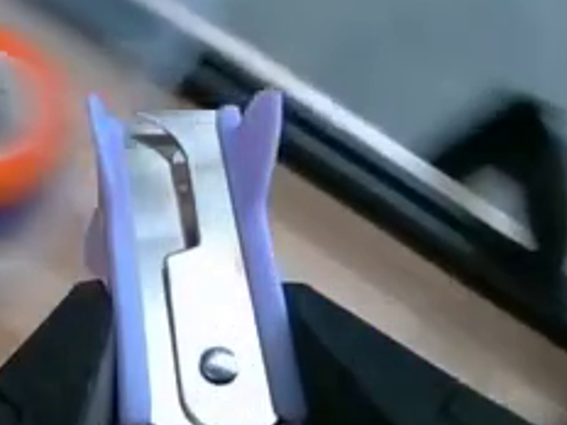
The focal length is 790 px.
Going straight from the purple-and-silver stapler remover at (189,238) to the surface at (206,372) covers 2.0 centimeters.
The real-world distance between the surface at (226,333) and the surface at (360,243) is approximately 25.7 centimeters.
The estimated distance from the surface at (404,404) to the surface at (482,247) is 28.8 centimeters.
